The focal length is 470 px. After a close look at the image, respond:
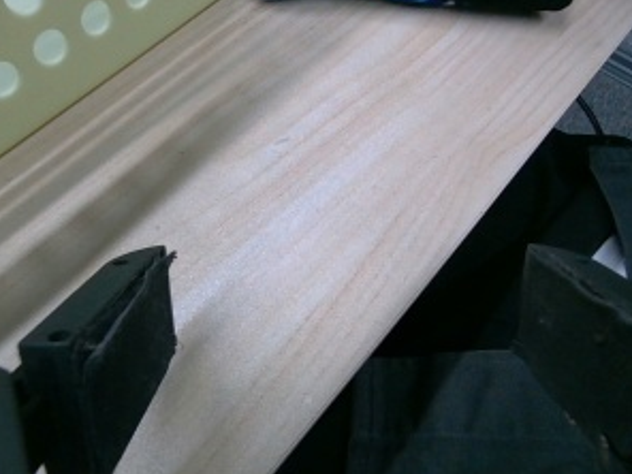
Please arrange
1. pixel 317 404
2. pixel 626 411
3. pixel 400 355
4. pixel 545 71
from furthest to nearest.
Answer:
pixel 400 355 → pixel 545 71 → pixel 317 404 → pixel 626 411

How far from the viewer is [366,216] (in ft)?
0.428

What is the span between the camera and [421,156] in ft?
0.463

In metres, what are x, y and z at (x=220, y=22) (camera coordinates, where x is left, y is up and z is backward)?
(0.033, 0.074, -0.158)

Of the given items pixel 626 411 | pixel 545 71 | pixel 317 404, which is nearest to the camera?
pixel 626 411

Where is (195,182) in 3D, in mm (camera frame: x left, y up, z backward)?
(34, 15, -130)

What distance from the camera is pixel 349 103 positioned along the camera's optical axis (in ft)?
0.485

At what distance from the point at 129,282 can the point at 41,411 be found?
0.075 feet

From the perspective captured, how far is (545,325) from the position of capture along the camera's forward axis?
0.088 metres

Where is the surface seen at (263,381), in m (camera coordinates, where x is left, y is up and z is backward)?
(0.012, -0.034, -0.109)

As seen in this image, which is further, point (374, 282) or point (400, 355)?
point (400, 355)

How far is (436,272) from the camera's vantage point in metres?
0.125

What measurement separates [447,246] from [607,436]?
0.211 feet

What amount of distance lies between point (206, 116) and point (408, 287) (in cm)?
7.9

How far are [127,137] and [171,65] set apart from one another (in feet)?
0.101

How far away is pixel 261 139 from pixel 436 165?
0.053m

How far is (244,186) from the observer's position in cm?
13.1

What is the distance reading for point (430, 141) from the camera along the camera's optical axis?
144 mm

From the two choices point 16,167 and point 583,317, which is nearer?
point 583,317

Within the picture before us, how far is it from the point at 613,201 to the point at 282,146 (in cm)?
19.3

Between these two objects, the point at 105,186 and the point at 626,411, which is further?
the point at 105,186

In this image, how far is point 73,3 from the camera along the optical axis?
0.115 meters

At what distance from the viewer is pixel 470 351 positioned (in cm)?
20.5
